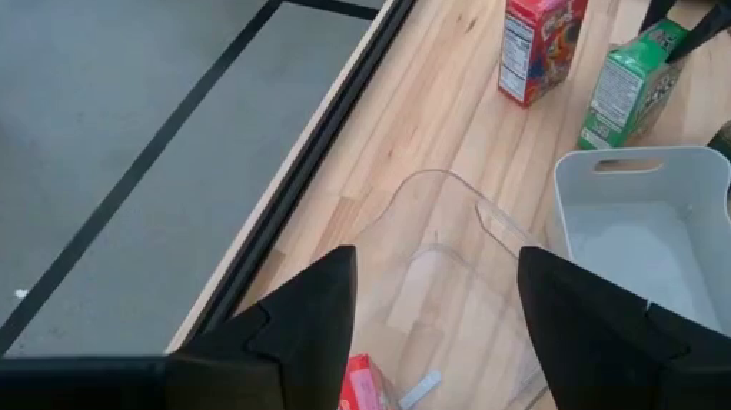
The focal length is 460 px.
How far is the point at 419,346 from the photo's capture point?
393 mm

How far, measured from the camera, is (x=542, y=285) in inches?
3.55

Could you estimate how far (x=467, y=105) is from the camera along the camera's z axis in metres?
0.510

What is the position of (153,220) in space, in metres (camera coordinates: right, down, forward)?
(-0.676, 0.049, 1.534)

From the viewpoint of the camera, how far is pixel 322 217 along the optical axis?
46.9cm

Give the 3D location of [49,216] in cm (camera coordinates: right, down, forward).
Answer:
(-104.6, 3.7, 160.5)

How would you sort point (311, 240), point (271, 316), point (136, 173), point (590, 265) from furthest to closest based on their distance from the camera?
point (136, 173) → point (311, 240) → point (590, 265) → point (271, 316)

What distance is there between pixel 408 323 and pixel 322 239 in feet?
0.386

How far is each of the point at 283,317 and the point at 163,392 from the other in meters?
0.036

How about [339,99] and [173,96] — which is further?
[173,96]

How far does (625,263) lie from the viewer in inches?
15.46

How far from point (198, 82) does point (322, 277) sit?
191.6 centimetres

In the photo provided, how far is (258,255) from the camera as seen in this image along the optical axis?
44.5cm

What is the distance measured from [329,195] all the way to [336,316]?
0.396 meters

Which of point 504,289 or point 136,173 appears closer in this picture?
point 504,289

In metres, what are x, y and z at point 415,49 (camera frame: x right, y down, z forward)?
(0.062, -0.193, 0.563)

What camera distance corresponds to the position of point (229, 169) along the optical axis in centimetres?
158.9

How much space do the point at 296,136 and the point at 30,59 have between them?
131.2 centimetres

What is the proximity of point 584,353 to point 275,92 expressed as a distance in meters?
1.758

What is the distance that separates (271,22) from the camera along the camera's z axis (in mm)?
1944

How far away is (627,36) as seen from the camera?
0.524 meters

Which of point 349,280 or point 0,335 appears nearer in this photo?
point 349,280

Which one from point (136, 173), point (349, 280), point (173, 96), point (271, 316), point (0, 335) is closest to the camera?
point (271, 316)
